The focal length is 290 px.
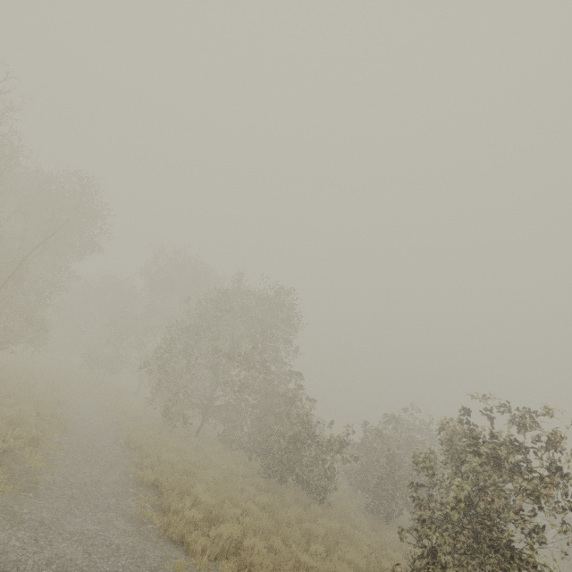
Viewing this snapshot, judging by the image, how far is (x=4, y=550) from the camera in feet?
16.5

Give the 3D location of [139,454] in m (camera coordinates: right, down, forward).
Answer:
(-6.77, 7.81, 13.25)

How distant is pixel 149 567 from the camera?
593cm

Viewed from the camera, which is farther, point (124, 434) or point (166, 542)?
point (124, 434)

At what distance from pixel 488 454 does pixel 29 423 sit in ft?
51.5

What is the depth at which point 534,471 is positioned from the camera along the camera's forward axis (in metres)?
6.07

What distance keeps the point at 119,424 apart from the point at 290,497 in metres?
11.4

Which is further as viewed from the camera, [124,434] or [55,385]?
[55,385]

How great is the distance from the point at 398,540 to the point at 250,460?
28.4 feet

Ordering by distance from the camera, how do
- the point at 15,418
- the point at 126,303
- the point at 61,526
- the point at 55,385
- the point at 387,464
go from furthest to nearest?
1. the point at 126,303
2. the point at 55,385
3. the point at 387,464
4. the point at 15,418
5. the point at 61,526

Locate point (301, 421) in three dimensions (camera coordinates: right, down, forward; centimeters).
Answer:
(91, 790, 1669)

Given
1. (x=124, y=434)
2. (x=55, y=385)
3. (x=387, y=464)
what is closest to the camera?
(x=124, y=434)

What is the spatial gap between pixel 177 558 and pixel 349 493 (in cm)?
1555

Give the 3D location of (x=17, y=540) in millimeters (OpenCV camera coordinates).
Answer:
(-5018, 4751, 5344)

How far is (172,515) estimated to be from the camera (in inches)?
339

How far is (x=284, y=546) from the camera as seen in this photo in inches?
342

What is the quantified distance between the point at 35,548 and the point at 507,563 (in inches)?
371

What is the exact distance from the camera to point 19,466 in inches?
331

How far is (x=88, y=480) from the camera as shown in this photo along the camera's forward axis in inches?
357

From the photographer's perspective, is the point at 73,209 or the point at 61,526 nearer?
the point at 61,526

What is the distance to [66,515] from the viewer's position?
6797 mm

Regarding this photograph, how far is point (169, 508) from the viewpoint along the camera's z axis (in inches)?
345
